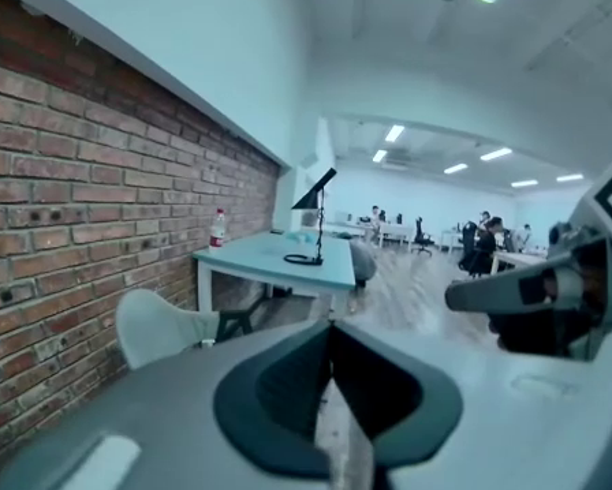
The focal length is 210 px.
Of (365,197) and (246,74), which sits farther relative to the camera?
(365,197)

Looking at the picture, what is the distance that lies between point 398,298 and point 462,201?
388.3 centimetres

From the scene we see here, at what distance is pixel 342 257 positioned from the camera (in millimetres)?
1324

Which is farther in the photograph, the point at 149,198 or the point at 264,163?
the point at 264,163

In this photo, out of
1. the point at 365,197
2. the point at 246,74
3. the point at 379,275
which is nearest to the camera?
the point at 246,74

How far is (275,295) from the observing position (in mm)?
2338

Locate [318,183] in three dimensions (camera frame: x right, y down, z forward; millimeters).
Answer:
(64, -314, 1017)

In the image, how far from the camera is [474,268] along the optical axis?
2.517 m

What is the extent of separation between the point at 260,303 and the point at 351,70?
277.9cm

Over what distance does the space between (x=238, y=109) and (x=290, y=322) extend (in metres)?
1.699

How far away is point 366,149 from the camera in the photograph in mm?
4675

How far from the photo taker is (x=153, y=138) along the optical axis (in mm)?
618

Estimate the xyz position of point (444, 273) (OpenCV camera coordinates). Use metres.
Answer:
(2.853, 0.659, 3.747)

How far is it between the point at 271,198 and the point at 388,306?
181.4 cm

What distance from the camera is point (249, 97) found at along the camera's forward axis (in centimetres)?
95.0

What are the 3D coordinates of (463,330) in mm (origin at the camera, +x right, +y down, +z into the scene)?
(1611, 948, 1747)

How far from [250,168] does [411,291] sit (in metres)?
2.695

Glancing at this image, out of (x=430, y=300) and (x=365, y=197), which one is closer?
(x=430, y=300)

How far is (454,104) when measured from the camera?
167.8 cm

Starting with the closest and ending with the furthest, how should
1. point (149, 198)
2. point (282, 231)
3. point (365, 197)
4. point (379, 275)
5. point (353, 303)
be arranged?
point (149, 198)
point (282, 231)
point (353, 303)
point (379, 275)
point (365, 197)

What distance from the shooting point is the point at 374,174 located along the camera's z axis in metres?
4.804

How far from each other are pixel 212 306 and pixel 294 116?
1.793 metres

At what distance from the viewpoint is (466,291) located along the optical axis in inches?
5.04
